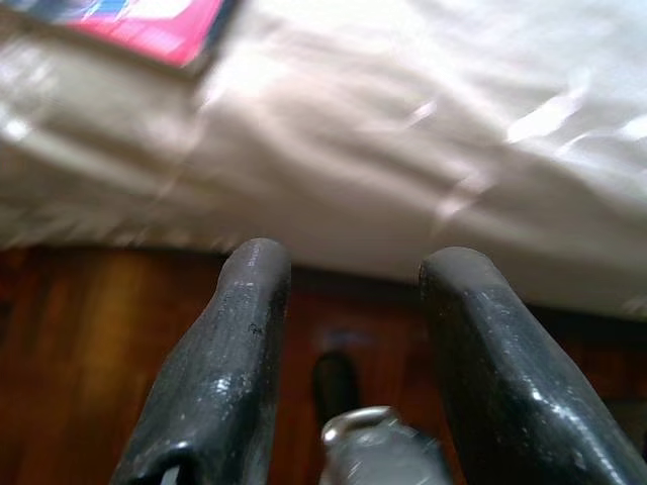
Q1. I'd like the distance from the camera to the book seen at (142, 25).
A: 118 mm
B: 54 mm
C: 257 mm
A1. C

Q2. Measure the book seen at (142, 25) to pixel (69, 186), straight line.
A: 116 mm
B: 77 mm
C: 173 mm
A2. A

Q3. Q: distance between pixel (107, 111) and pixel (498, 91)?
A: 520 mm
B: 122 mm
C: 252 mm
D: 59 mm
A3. C

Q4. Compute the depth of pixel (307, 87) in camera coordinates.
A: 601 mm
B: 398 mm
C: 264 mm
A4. C

